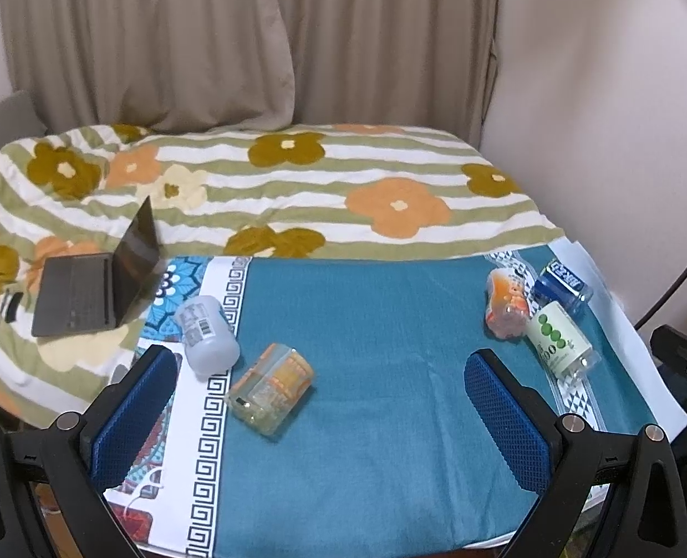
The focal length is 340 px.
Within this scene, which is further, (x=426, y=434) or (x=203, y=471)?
(x=426, y=434)

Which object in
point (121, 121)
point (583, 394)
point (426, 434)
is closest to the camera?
point (426, 434)

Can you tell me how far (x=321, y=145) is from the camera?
1.12m

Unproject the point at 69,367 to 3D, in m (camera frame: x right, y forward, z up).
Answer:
(-0.547, 0.511, -0.194)

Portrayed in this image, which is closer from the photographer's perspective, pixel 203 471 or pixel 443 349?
pixel 203 471

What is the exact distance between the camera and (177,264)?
47.7 centimetres

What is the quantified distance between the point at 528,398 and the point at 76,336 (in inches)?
30.25

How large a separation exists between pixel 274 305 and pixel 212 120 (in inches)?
46.65

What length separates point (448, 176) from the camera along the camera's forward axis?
1.07 m

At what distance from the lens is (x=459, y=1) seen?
1.05 m

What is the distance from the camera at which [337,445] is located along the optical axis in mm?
320

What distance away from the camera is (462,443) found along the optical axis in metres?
0.32

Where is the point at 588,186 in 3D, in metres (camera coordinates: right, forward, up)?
(0.801, 0.872, 0.278)

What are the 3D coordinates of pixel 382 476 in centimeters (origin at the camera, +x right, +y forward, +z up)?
(4.1, 29.8, -19.7)

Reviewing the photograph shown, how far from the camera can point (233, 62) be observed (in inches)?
42.79

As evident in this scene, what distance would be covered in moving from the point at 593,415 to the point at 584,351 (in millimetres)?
97

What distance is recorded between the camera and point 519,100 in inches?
43.54

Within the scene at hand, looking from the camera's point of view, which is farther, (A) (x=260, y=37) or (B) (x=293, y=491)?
(A) (x=260, y=37)

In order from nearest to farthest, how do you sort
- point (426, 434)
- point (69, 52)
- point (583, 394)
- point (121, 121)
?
point (426, 434), point (583, 394), point (69, 52), point (121, 121)

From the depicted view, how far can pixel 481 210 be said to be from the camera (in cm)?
93.4

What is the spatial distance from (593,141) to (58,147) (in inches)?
73.02

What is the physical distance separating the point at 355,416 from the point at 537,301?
0.33 meters

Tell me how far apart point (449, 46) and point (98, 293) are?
1.60 meters
